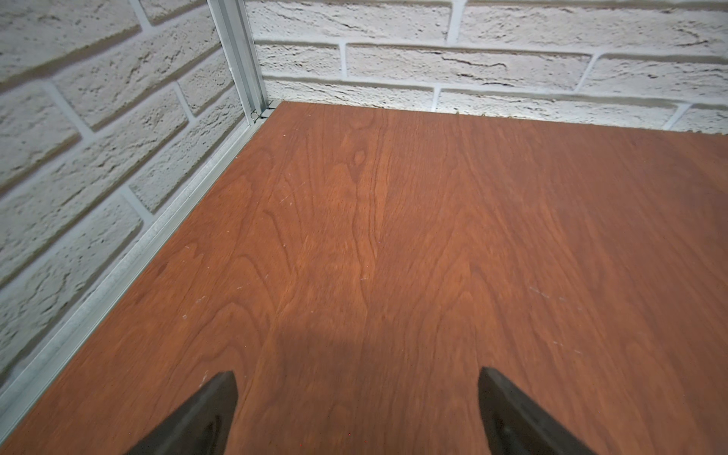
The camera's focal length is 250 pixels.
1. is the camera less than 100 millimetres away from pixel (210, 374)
no
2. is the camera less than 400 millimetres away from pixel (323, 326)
yes
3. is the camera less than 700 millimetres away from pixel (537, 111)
yes
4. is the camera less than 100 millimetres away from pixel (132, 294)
no
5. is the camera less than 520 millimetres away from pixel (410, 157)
yes
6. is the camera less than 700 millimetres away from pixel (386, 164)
yes
